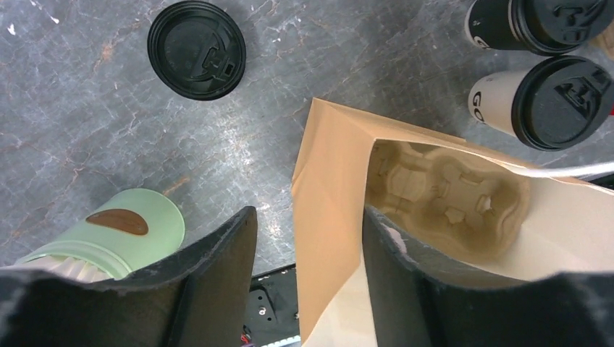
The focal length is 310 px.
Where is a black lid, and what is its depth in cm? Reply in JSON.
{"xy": [195, 39], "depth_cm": 31.2}
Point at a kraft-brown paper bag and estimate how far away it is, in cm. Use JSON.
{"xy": [563, 241], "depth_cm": 24.0}
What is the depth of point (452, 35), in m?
0.373
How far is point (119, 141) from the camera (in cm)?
38.0
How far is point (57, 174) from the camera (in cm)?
38.6
